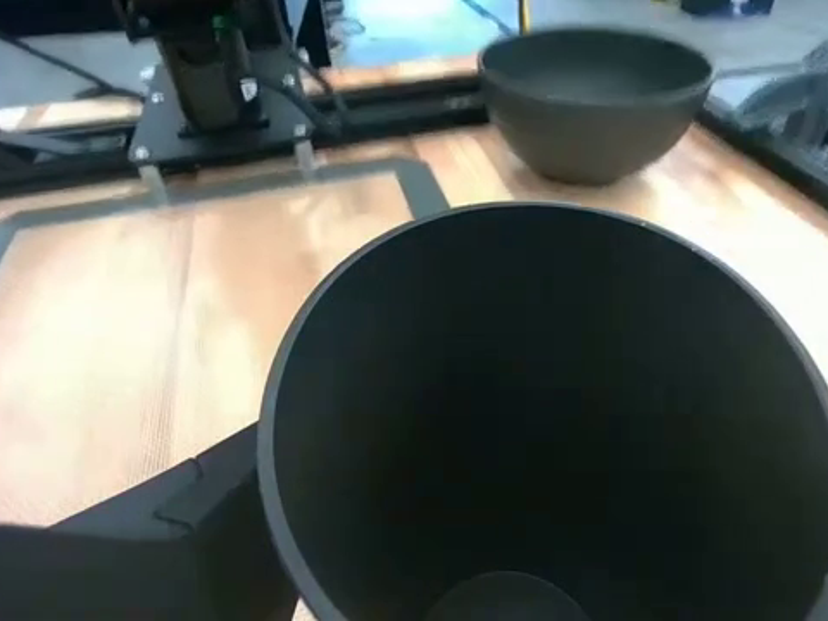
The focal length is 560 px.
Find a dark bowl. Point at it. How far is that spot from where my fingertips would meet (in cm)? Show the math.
Where the fingertips would meet: pixel (520, 410), depth ≈ 10.9 cm
Dark bowl: pixel (592, 88), depth ≈ 42.1 cm
Ahead = object depth - fingertip depth = 42.1 - 10.9 = 31.2 cm
Right of the fingertips ≈ 8.5 cm
Down from the fingertips ≈ -18.8 cm
Total distance = √(ahead² + right² + down²) = √(31.2² + 8.5² + (-18.8)²) = 37.4 cm
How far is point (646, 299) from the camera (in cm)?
10.3
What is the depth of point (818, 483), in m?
0.071
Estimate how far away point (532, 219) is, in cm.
10.3
